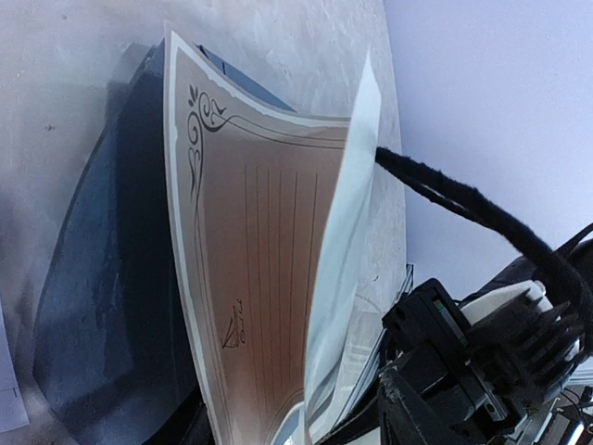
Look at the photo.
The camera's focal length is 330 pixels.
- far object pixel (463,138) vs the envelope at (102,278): pixel (463,138)
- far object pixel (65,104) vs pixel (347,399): pixel (347,399)
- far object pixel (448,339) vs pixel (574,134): pixel (574,134)
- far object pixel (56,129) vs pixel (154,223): pixel (154,223)
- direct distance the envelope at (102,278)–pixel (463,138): 66.7 cm
